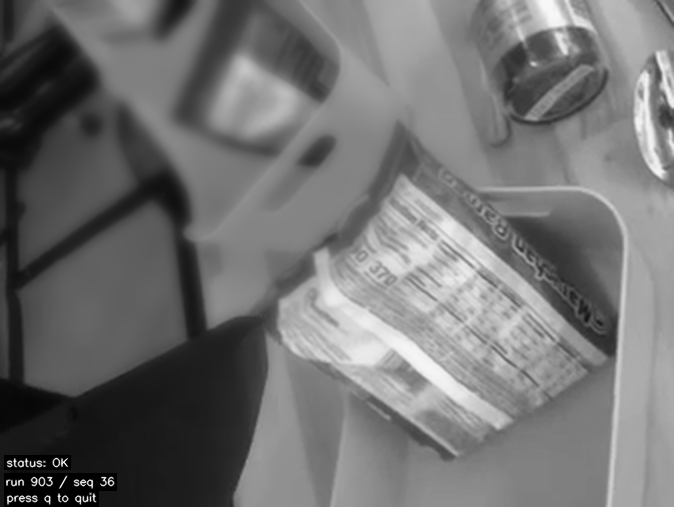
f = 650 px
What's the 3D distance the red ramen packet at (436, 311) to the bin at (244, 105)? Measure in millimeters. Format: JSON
{"result_mm": 157}
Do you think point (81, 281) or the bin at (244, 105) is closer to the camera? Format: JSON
{"result": "bin at (244, 105)"}
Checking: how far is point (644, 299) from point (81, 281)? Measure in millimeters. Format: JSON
{"result_mm": 2058}
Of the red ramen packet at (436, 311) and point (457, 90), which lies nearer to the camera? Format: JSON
{"result": "red ramen packet at (436, 311)"}
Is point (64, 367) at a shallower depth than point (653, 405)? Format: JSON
{"result": false}
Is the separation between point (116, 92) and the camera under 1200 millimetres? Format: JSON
{"result": true}
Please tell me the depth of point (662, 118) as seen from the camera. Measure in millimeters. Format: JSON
{"result_mm": 278}
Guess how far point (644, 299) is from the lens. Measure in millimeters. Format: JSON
{"result_mm": 263}
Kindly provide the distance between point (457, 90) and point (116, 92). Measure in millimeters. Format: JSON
{"result_mm": 239}
